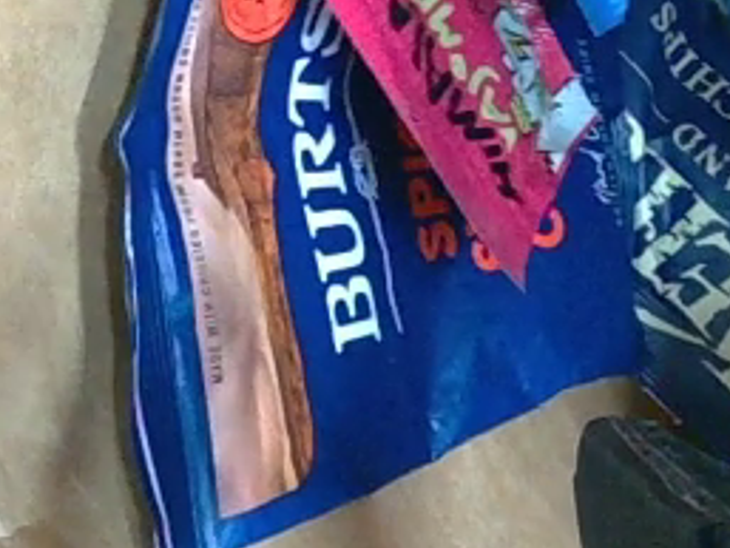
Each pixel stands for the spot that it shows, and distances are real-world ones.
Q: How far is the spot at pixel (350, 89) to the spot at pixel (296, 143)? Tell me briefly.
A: Straight line: 24mm.
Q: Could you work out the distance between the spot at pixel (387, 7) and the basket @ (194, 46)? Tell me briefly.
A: I don't see any basket in this image.
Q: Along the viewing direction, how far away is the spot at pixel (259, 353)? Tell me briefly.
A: 219mm or so.
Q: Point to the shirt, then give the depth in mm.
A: I can't find the shirt in this picture.
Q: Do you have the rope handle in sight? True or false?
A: False
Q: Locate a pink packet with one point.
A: (444, 72)
